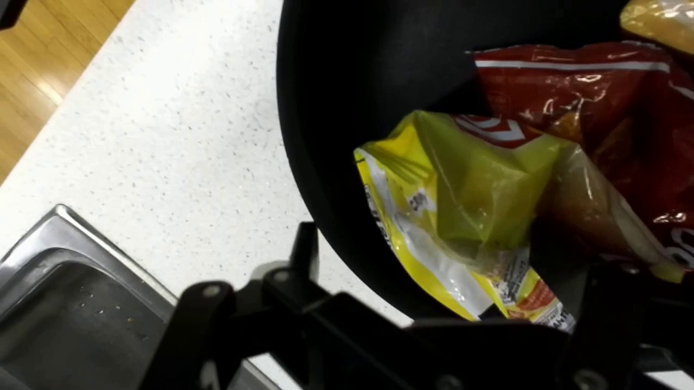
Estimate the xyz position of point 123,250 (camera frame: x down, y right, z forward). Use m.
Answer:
(0.049, -0.200, 0.351)

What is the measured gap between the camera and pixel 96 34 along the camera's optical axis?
1.109 metres

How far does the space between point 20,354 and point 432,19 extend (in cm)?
64.9

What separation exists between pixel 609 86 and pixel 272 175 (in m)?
0.195

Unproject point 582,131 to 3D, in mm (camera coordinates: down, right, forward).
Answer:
(-26, 96, 163)

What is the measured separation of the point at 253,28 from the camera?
0.224 meters

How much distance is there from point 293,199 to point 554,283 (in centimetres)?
17.7

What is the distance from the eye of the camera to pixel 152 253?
13.45 inches

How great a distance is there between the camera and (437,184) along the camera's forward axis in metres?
0.152

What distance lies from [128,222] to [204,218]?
2.91 inches

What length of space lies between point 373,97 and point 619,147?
4.63 inches

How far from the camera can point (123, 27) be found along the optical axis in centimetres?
24.2

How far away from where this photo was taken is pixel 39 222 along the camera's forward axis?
1.151 ft

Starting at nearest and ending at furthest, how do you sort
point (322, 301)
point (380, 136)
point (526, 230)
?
point (322, 301) → point (526, 230) → point (380, 136)

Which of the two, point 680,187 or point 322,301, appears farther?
point 680,187

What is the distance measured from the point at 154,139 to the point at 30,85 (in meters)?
1.330

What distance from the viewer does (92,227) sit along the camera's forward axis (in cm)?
34.2

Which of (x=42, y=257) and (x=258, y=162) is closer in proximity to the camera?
(x=258, y=162)

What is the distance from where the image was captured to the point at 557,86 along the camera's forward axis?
16.7cm

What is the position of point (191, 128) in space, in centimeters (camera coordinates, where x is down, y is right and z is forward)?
(-4.5, -10.7, 26.8)

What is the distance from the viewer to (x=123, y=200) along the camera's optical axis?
318mm

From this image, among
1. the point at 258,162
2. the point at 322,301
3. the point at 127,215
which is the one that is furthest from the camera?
the point at 127,215

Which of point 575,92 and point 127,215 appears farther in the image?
point 127,215
